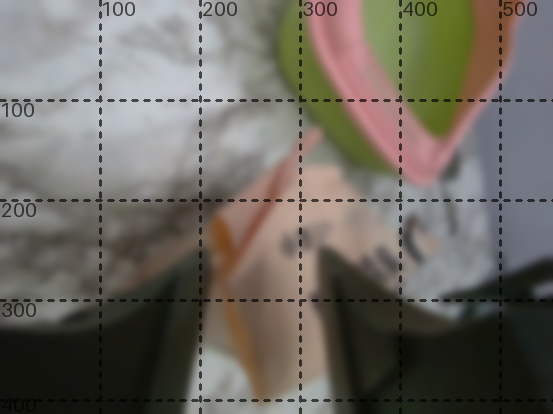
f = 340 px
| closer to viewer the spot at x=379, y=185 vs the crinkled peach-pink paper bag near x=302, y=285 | the crinkled peach-pink paper bag near x=302, y=285 |
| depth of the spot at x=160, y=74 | 28 cm |
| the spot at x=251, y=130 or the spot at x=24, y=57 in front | the spot at x=24, y=57 |
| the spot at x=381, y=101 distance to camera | 33 cm |
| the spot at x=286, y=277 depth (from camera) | 17 cm |
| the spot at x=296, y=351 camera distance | 16 cm |
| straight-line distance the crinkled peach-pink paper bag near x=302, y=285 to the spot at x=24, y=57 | 23 cm |
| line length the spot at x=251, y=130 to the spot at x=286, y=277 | 21 cm |
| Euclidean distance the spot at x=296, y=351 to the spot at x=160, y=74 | 24 cm |
